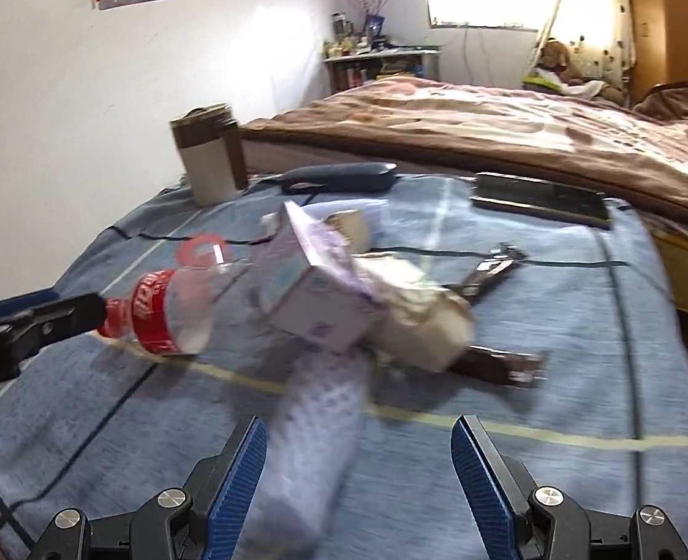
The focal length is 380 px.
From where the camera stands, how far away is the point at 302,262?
16.6 cm

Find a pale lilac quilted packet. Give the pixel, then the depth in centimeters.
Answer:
(315, 432), 14.9 centimeters

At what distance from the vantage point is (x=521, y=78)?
2.16m

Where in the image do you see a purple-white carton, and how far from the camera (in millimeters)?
[315,284], 165 millimeters

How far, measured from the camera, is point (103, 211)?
1202mm

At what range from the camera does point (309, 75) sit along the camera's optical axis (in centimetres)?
221.5

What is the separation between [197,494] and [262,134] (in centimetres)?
83.9

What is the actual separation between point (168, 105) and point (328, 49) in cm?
142.2

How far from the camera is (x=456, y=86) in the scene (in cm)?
170.6

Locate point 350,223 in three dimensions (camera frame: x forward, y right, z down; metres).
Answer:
(0.276, 0.005, -0.041)

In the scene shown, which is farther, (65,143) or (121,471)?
(65,143)

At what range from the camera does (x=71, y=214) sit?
42.64 inches

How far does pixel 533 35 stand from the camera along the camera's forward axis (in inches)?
77.65

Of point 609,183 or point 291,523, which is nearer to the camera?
point 291,523

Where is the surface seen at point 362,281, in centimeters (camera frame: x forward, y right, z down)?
(18.6, 0.9, 0.1)

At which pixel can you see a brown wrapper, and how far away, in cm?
(499, 364), 18.3 cm

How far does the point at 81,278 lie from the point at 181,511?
42.0 centimetres

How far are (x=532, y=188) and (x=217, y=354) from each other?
1.201ft

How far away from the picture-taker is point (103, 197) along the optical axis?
3.912 ft

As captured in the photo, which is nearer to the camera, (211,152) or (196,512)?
(196,512)
